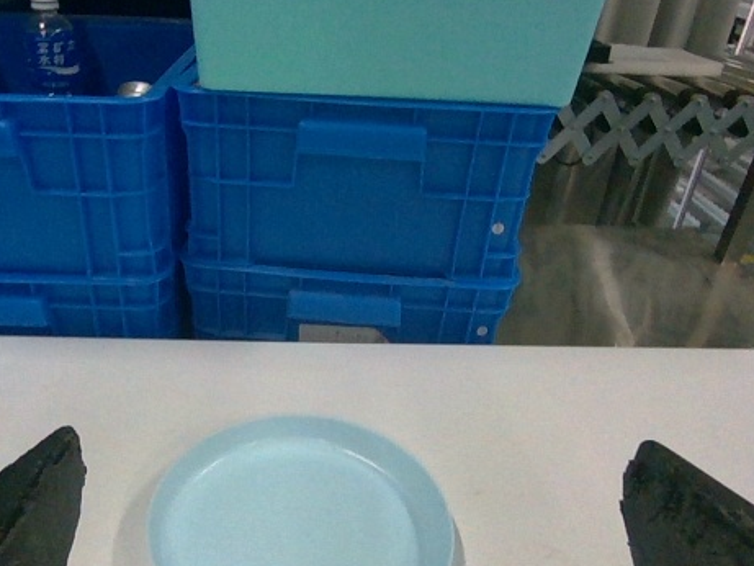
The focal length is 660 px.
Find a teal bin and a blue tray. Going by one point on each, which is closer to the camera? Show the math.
Teal bin: pixel (390, 15), depth ≈ 48.9 cm
Blue tray: pixel (305, 535), depth ≈ 40.7 cm
Comparison: 40.7 < 48.9
Closer to the camera: blue tray
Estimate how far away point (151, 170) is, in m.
0.54
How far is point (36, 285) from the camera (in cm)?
57.9
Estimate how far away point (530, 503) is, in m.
0.44
